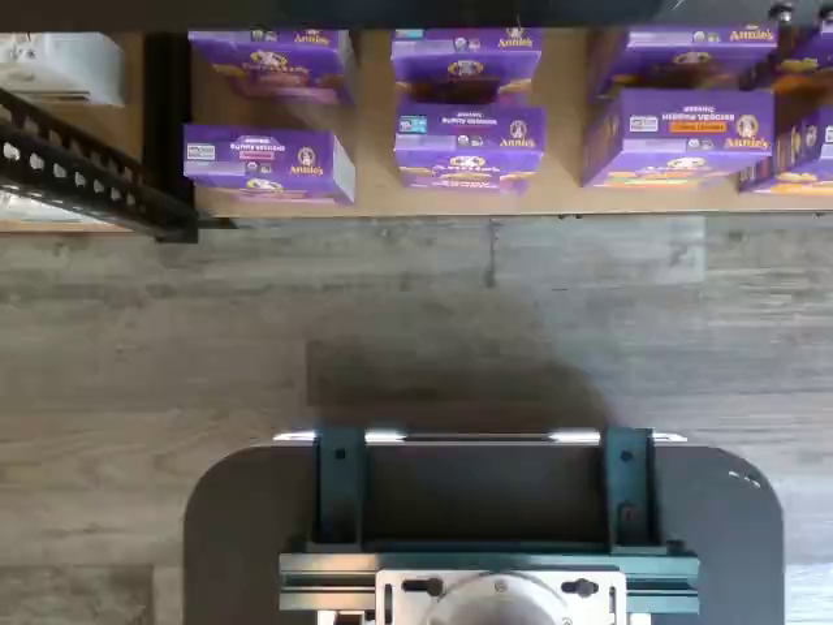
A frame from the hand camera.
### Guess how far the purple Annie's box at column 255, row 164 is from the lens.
Approximately 73.7 cm

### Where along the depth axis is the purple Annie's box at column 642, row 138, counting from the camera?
Approximately 72.6 cm

